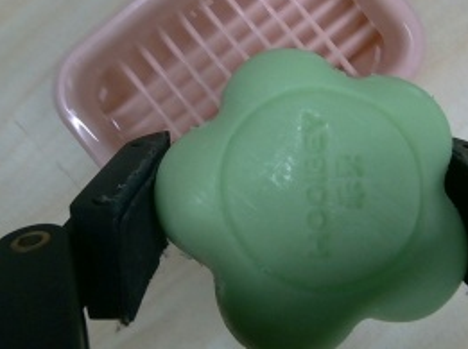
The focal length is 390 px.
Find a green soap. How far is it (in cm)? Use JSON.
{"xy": [303, 203], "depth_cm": 7.0}
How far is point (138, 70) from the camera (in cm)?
15.0
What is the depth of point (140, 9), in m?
0.139
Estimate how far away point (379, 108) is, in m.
0.075
